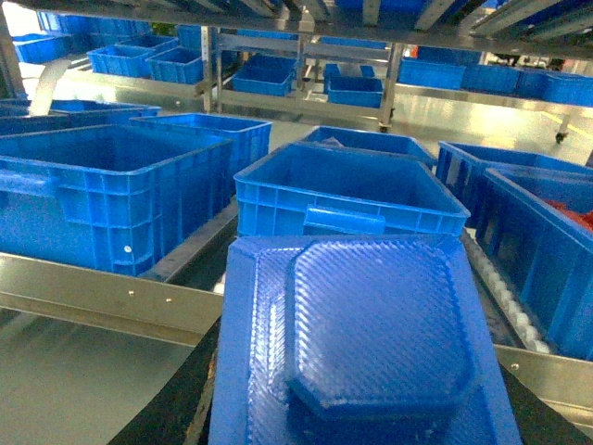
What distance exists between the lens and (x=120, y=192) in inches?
19.14

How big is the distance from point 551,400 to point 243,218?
0.483 metres

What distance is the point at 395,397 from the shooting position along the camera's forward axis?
58mm

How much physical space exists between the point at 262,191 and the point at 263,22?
863 millimetres

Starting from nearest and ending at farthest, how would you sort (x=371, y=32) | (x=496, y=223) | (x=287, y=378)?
1. (x=287, y=378)
2. (x=496, y=223)
3. (x=371, y=32)

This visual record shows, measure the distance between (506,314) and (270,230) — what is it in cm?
37.8

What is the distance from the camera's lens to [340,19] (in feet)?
3.647

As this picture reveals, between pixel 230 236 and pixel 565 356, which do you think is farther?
pixel 230 236

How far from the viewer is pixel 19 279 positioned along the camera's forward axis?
54.7 cm

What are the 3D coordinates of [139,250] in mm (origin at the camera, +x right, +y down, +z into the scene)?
(-236, 27, 536)

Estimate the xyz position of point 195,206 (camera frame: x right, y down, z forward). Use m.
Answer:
(-0.202, -0.047, 0.699)

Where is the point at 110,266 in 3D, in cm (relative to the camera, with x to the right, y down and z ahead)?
(-27.7, 5.0, 53.4)

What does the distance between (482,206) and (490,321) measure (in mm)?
384

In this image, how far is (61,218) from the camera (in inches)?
20.13

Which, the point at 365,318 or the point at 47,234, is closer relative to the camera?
the point at 365,318

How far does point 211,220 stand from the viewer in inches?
30.02

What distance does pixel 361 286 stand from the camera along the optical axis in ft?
0.212

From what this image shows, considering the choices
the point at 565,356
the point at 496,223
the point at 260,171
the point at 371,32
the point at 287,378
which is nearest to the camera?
the point at 287,378

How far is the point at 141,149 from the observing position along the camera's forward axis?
0.899 m

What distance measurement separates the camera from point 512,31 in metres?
1.028

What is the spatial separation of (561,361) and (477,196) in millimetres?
492

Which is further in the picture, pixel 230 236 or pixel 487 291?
pixel 230 236

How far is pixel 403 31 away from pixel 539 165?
619mm
